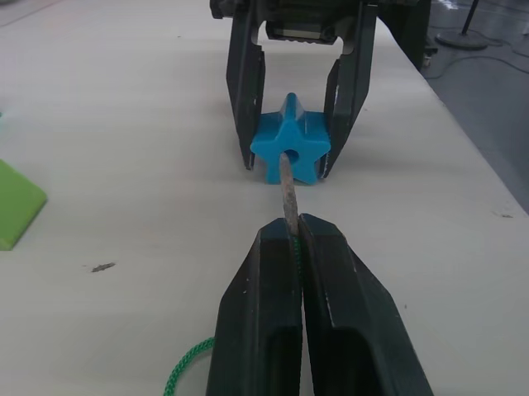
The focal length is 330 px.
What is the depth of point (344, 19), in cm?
14.6
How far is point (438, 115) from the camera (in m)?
0.198
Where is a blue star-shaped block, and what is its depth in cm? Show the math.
Position in the image: (289, 148)
Opposite edges: (258, 130), (327, 154)
Size in pixels = sqrt((327 - 258)**2 + (154 - 130)**2) = 73 px
Actual size ~ 3.2 cm
Depth = focal length * actual size / size in pixels = 330 * 3.2 / 73 = 14.5 cm
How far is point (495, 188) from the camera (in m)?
0.147
